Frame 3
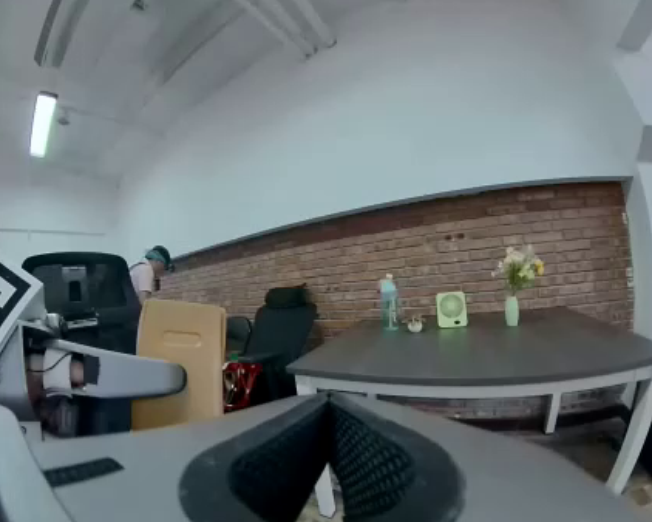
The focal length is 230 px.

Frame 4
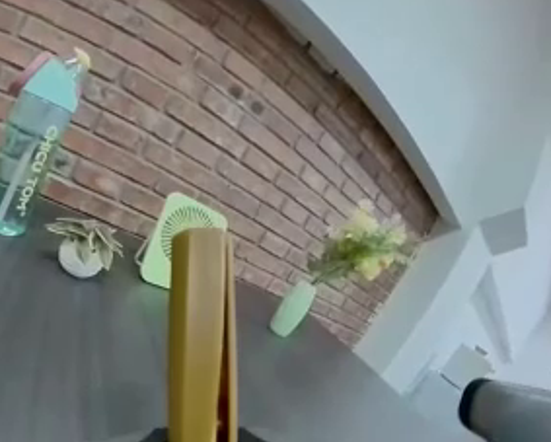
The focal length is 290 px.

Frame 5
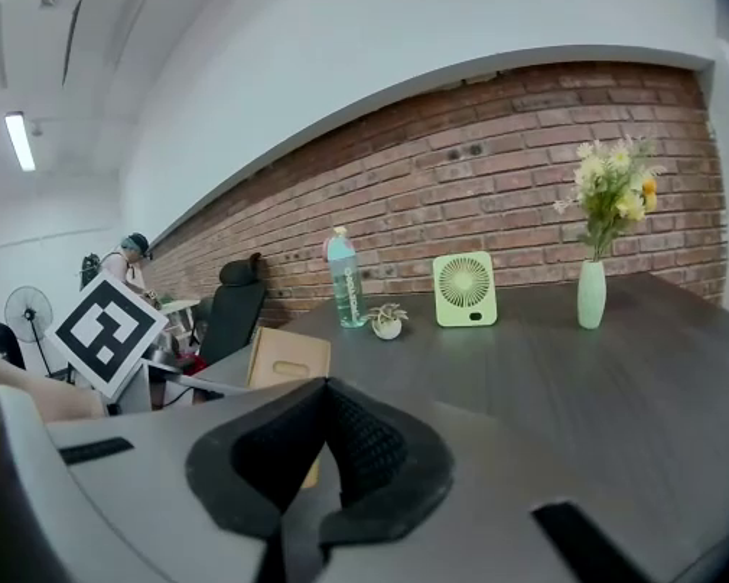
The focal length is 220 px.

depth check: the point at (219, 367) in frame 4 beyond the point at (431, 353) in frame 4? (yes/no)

no

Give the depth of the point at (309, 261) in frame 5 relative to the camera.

0.97 metres

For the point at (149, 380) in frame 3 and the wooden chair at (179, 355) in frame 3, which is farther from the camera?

the wooden chair at (179, 355) in frame 3

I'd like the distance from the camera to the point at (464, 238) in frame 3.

1.20 metres

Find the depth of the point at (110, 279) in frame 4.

0.38 metres

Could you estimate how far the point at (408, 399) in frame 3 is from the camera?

1.30 metres

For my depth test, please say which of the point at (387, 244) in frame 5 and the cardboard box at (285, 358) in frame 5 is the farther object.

the point at (387, 244) in frame 5

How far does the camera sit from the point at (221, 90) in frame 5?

0.73 metres

